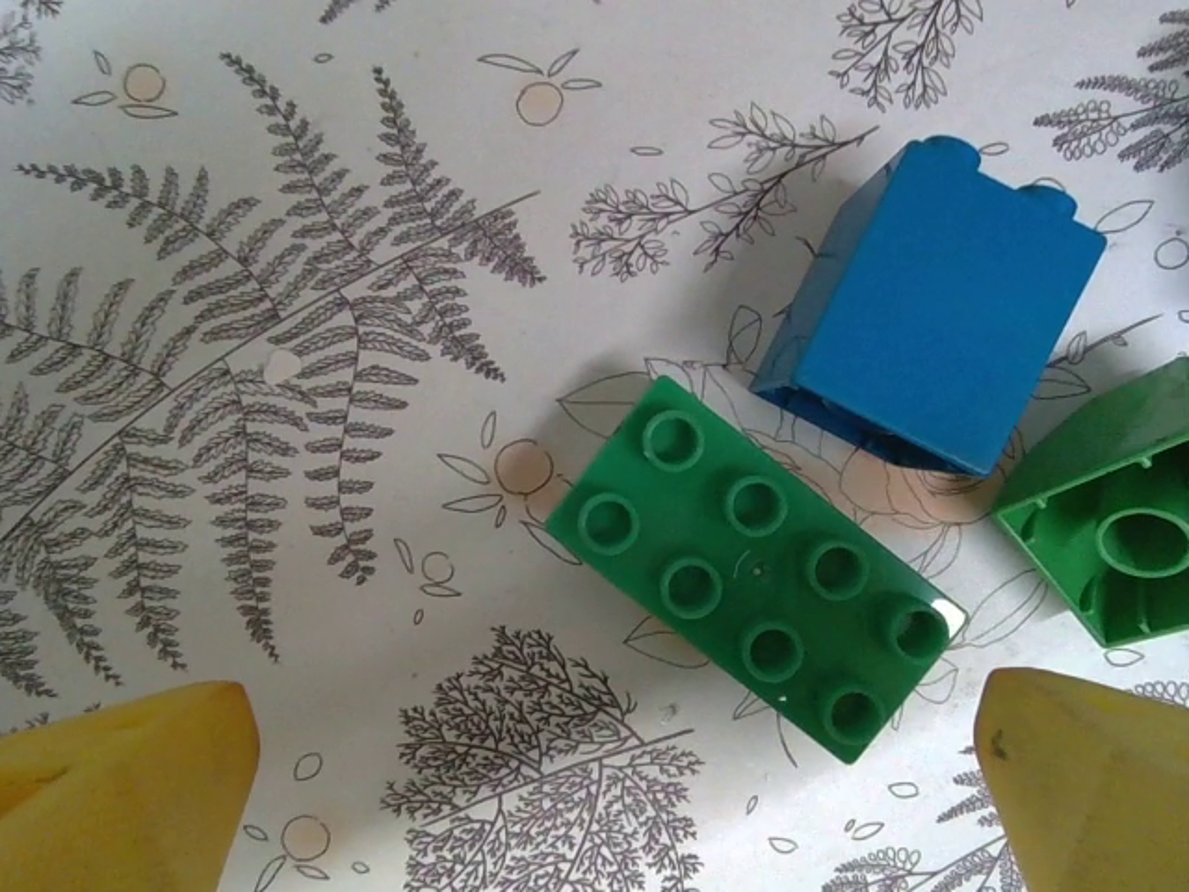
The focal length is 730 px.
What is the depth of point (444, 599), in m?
0.14
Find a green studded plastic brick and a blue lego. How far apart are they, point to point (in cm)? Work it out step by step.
Green studded plastic brick: at (682, 511), depth ≈ 11.5 cm
Blue lego: at (948, 277), depth ≈ 10.1 cm
Offset across the image ≈ 5.0 cm
Depth offset = 11.5 − 10.1 = 1.4 cm
Distance = √(offset across the image² + depth offset²) = √(5.0² + 1.4²) = 5.2 cm
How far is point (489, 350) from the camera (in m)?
0.13
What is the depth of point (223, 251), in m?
0.13
